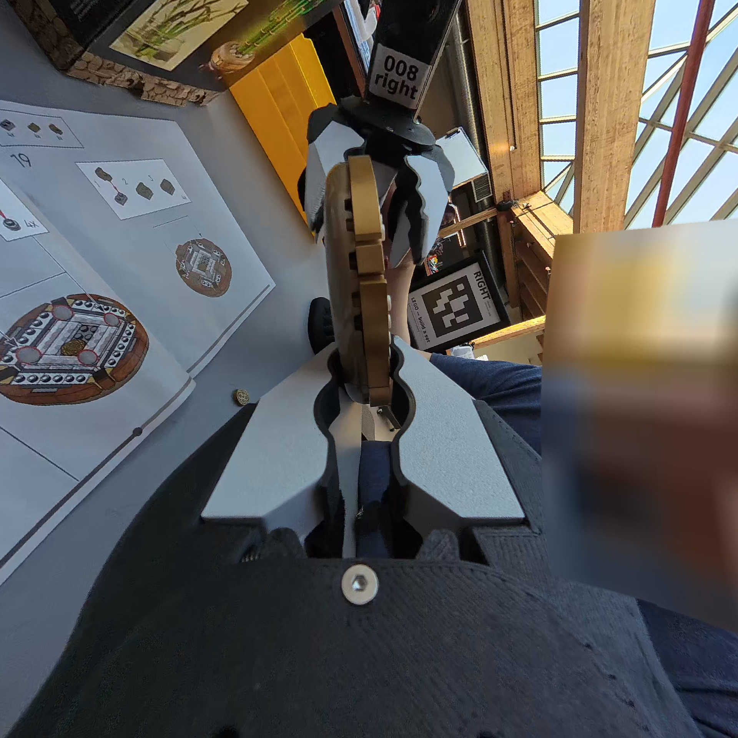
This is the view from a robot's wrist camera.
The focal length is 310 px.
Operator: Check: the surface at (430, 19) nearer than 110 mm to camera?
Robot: No.
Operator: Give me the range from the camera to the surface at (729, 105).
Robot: 4465 mm.
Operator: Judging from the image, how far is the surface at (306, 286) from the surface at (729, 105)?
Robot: 7581 mm.
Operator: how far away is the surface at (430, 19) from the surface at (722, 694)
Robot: 519 mm.
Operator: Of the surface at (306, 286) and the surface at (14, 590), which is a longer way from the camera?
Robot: The surface at (306, 286).
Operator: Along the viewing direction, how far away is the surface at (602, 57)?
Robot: 3196 mm.
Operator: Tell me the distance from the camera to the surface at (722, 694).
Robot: 237 mm.
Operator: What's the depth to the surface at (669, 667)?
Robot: 253 mm.
